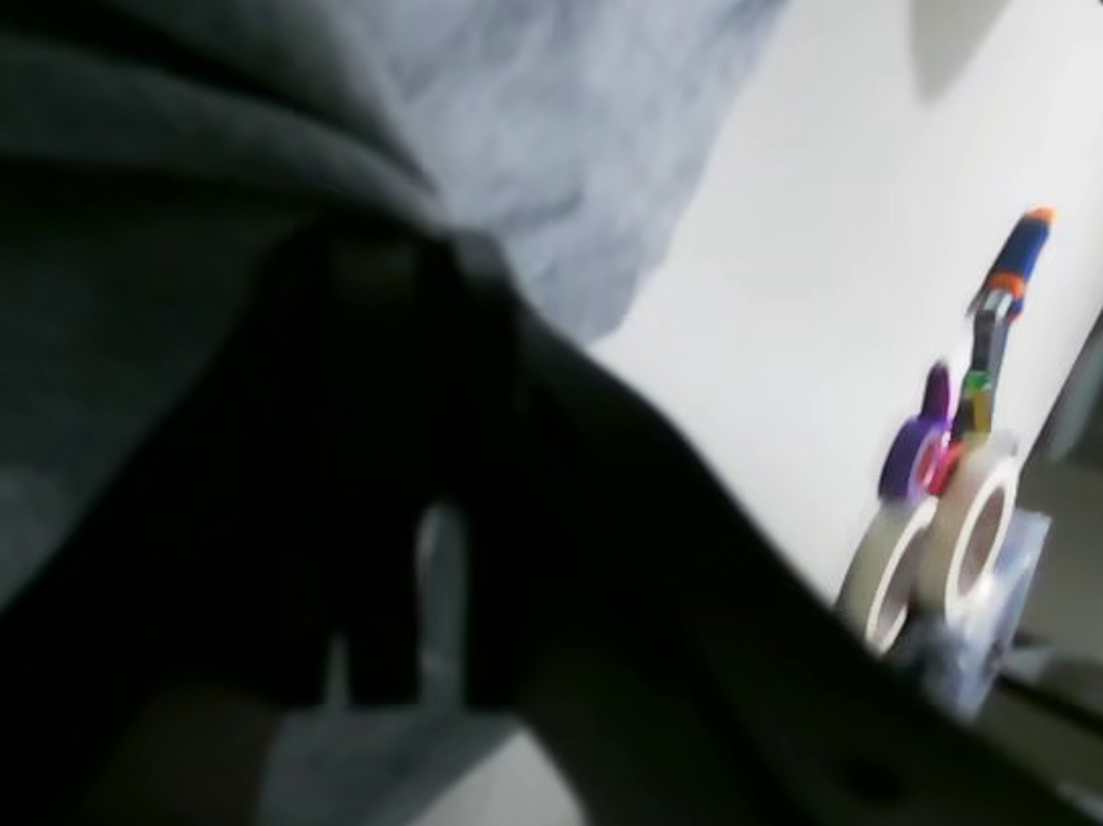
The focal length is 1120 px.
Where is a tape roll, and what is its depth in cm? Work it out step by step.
Location: (978, 504)
Endpoints: (934, 614), (1000, 439)
Span in pixels = sqrt((1000 - 934)^2 + (614 - 439)^2) = 187 px
Physical span: about 12.5 cm
Distance from the camera = focal length * physical span / span in pixels = 1120 * 12.5 / 187 = 74.9 cm
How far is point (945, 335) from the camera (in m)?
0.683
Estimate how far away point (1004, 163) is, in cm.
65.6
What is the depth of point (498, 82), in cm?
22.7
